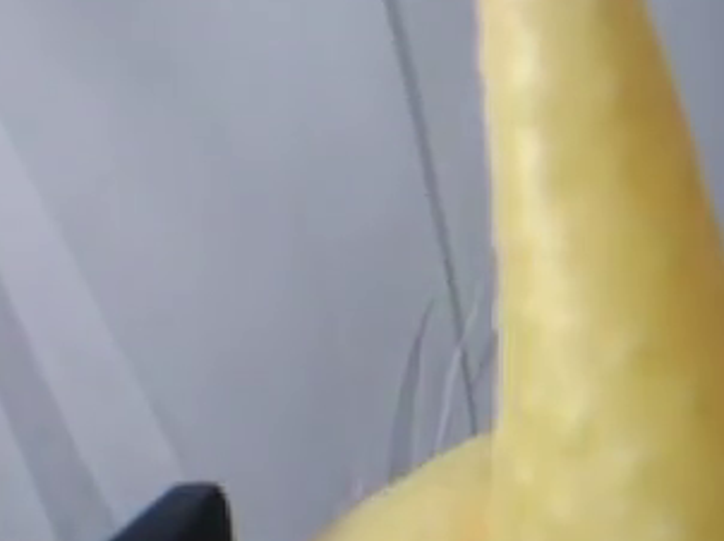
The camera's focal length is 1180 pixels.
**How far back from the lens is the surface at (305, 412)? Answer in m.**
Roughly 0.455 m.

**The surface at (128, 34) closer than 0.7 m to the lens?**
Yes.

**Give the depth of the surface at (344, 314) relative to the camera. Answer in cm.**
It's roughly 44.2 cm from the lens.

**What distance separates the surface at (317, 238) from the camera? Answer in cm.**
The depth is 43.2 cm.

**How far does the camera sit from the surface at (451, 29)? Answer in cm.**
41.4 cm from the camera.

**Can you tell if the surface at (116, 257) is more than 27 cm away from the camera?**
Yes.

